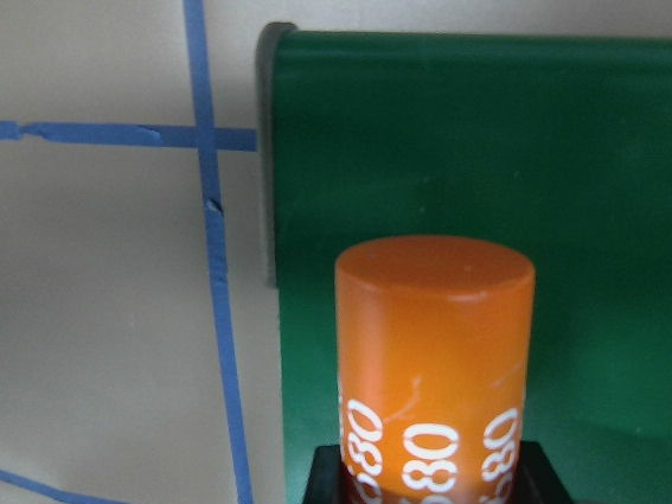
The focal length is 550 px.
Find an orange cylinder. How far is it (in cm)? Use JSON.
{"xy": [435, 307], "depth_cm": 11.2}
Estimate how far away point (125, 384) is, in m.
0.323
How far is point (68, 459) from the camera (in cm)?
36.2
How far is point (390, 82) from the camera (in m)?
0.151
